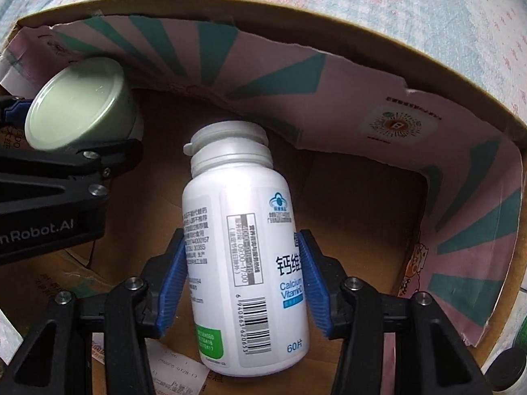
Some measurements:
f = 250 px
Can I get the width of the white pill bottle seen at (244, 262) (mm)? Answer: Roughly 46 mm.
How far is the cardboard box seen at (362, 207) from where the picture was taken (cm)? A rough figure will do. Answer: About 14 cm from the camera.
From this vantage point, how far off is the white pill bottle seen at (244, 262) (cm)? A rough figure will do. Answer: I'd estimate 9 cm.
